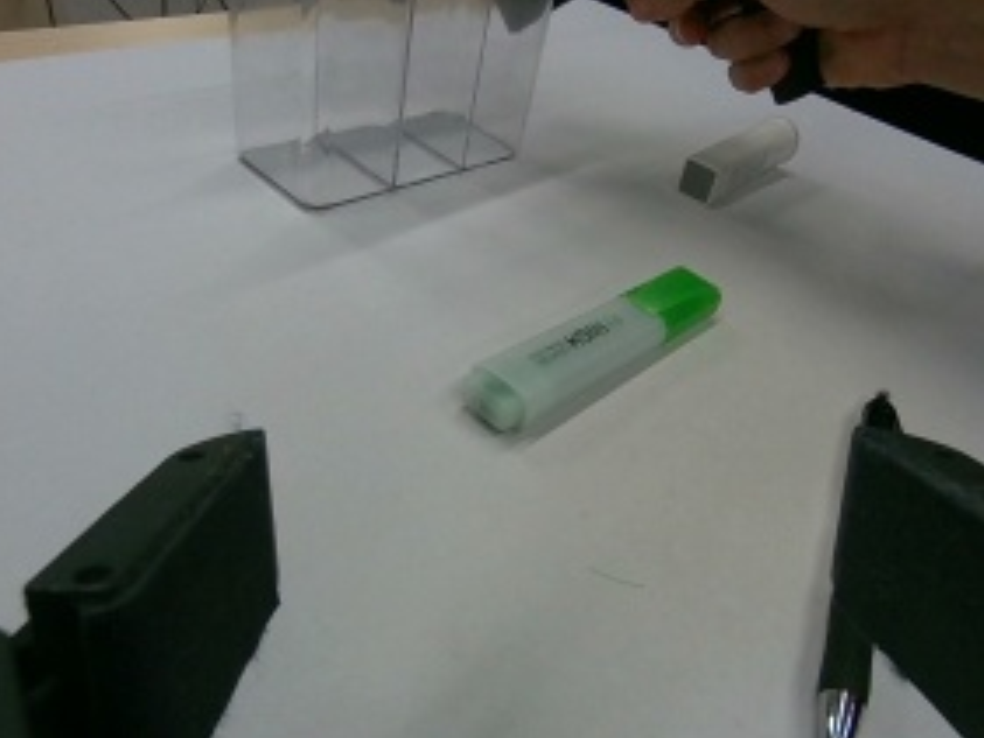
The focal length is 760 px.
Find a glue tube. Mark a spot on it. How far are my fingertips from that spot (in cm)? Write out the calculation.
Where the fingertips would meet: pixel (561, 467), depth ≈ 11.4 cm
Glue tube: pixel (530, 379), depth ≈ 23.1 cm
Ahead = object depth - fingertip depth = 23.1 - 11.4 = 11.7 cm
Right of the fingertips ≈ 0.1 cm
Down from the fingertips ≈ -1.9 cm
Straight-line distance = √(ahead² + right² + down²) = √(11.7² + 0.1² + (-1.9)²) = 11.9 cm
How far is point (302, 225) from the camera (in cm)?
30.0
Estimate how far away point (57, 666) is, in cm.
6.4
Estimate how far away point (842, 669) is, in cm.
18.0
